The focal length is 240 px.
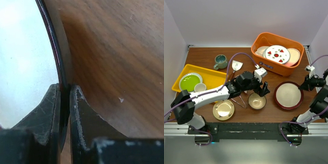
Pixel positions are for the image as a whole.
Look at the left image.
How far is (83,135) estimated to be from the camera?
7.5 cm

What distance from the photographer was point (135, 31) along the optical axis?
238mm

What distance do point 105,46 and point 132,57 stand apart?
0.098 feet

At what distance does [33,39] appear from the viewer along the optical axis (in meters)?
0.163

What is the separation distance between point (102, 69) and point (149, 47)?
0.053 metres

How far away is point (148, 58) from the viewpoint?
239 millimetres

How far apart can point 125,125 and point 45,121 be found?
0.179 m

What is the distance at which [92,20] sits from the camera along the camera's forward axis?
0.249 m

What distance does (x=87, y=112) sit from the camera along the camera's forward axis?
100 mm

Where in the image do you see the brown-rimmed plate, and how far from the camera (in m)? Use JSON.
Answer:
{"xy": [6, 34], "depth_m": 0.188}

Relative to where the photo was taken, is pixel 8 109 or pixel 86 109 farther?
pixel 8 109

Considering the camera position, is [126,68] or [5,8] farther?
[126,68]

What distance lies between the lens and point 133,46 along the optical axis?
0.790 ft

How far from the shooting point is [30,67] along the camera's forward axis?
6.95 inches

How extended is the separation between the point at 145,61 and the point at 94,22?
0.066 meters

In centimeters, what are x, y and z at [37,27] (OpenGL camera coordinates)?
(-3.0, 3.7, -15.5)

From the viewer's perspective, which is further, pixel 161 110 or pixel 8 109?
pixel 161 110

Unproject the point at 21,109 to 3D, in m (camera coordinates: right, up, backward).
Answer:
(-0.052, -0.023, -0.204)
